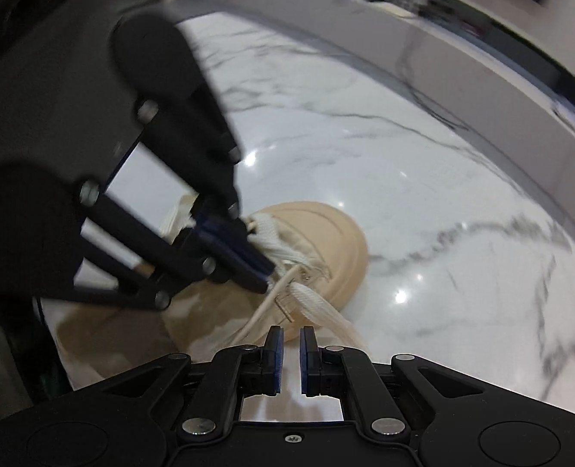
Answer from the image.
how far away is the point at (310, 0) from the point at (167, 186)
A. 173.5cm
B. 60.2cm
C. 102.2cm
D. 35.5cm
A
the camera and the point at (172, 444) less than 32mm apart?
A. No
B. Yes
A
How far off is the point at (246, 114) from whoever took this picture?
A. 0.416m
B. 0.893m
A
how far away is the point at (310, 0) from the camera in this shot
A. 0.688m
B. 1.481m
B
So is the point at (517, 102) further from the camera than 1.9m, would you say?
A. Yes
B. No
B
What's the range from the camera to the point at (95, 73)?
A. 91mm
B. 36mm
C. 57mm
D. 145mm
A
